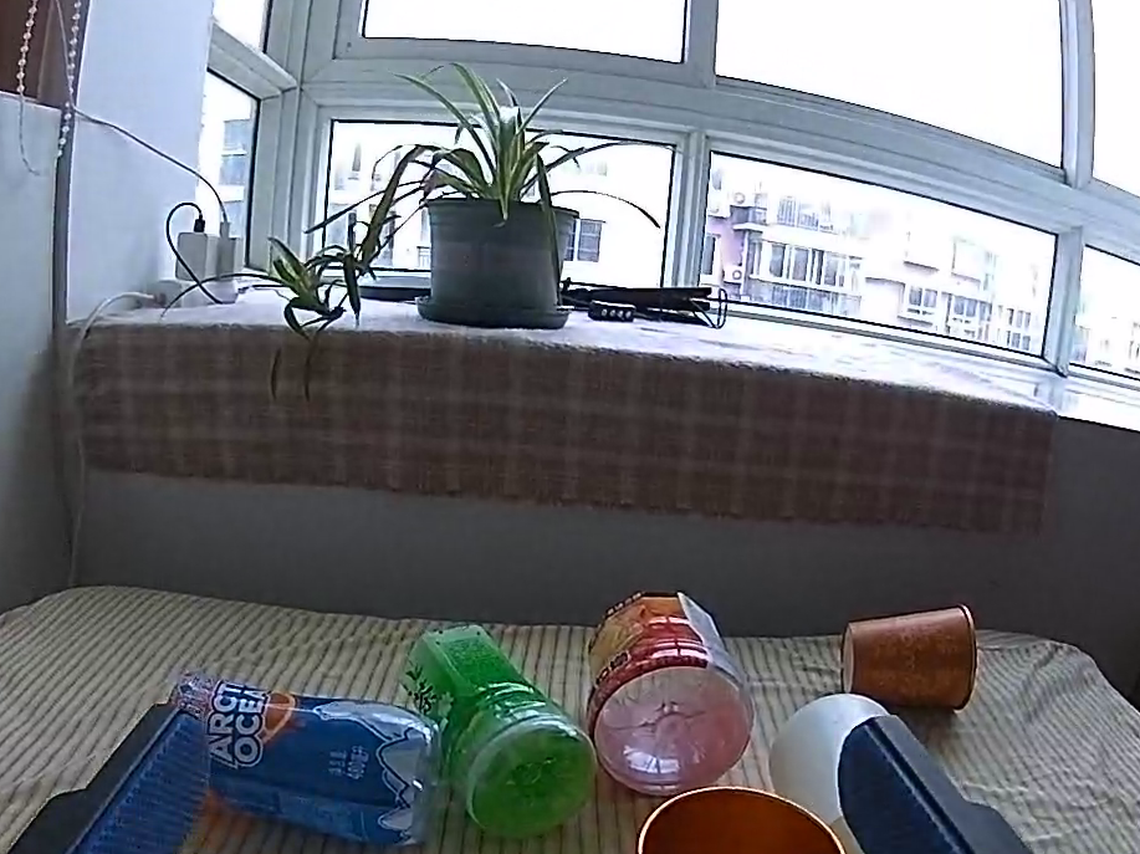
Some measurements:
Two claims: the white cup is to the left of the green bottle at <516, 755>, or the white cup is to the right of the green bottle at <516, 755>, from the camera's view. Which direction appears in the false claim: left or right?
left
If the arm adds an item to the right end of the row formed by the white cup and the green bottle at <516, 755>, which one does it go next to, the white cup or the green bottle at <516, 755>?
the white cup
